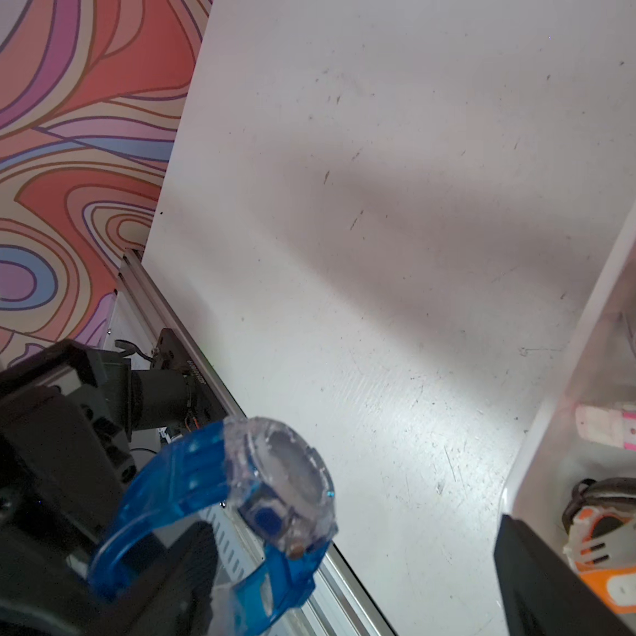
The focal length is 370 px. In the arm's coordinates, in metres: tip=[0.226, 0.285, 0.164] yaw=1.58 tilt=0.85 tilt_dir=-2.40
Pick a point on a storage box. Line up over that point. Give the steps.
Storage box: pixel (594, 321)
Where the gripper would land: (525, 453)
Offset right in the image ≈ 0.044 m
Offset up in the image ≈ 0.064 m
Image right, in the arm's axes = (cos(yaw), sin(yaw)) = (cos(1.58), sin(1.58)) = (-0.009, 1.000)
Image up, in the arm's axes = (-sin(yaw), cos(yaw)) = (-1.000, -0.009)
Move = offset right × image right + offset up × image up = 0.044 × (-0.009, 1.000) + 0.064 × (-1.000, -0.009) = (-0.064, 0.043) m
Goal = tip + move = (0.226, 0.285) + (-0.064, 0.043) = (0.162, 0.328) m
Distance to move = √((-0.064)² + 0.043²) = 0.077 m
Lined up already (within 0.02 m)? 0.077 ≥ 0.02, so no
